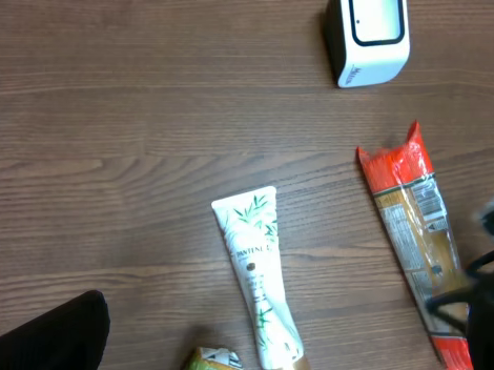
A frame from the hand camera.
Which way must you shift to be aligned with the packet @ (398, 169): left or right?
right

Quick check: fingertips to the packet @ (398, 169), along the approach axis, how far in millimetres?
308

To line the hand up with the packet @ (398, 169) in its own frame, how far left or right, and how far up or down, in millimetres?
139 to the right, 87 down

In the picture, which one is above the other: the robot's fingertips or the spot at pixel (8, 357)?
the robot's fingertips

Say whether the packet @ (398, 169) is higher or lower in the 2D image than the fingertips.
higher

